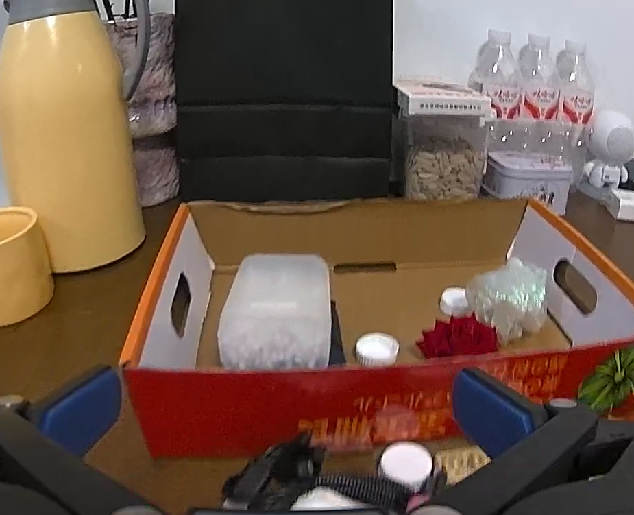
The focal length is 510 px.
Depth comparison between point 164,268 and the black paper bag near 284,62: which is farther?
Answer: The black paper bag near 284,62
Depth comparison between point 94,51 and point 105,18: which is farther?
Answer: Point 105,18
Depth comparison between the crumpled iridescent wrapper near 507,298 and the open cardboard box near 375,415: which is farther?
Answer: The crumpled iridescent wrapper
